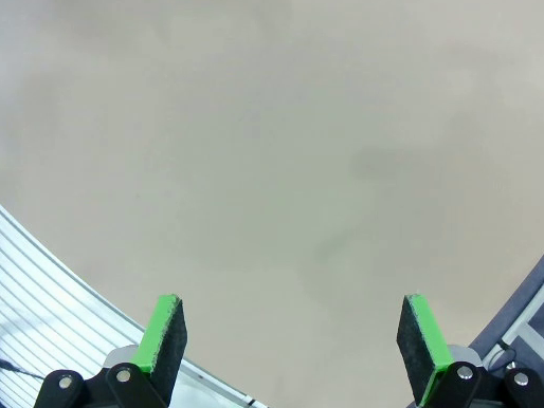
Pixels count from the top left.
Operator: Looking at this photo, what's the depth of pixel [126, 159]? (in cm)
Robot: Looks like 37.2 centimetres.
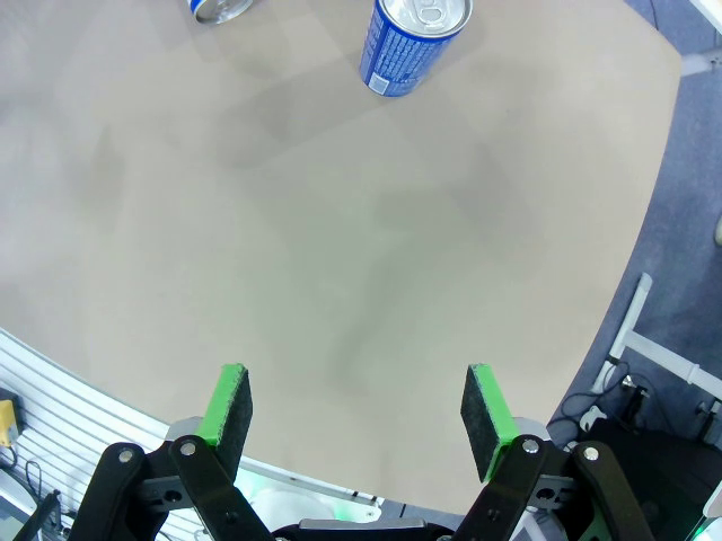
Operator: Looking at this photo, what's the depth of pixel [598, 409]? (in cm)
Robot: Looks like 133.1 centimetres.
